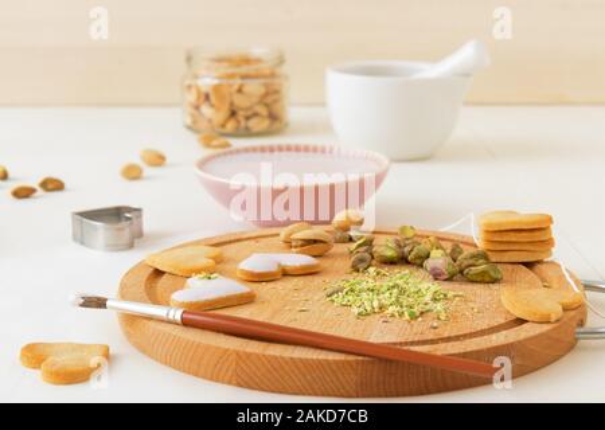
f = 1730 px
(1) Identify whichever of the white pestle located at [459, 62] and the pink ceramic bowl located at [291, 182] lies farther from the camera.
Solution: white pestle
(2) how long is the thing, the pink ceramic bowl located at [291, 182]
(in centimeters) Digits only.
Solution: 12.5
(3) The pastry brush located at [285, 335] — how wide is it in reality? (in centimeters) Digits only.
Solution: 0.9
(4) Report the depth value at the pastry brush located at [285, 335]. (in centimeters) Digits only.
Solution: 91.4
(5) How much does the pastry brush located at [285, 335] measure along its longest side? (in centimeters) Digits only.
Solution: 22.5
(6) Please compute the straight-line distance between the pink ceramic bowl located at [291, 182] and the pastry brush located at [285, 335]. (in centimeters) Digits only.
Solution: 27.3
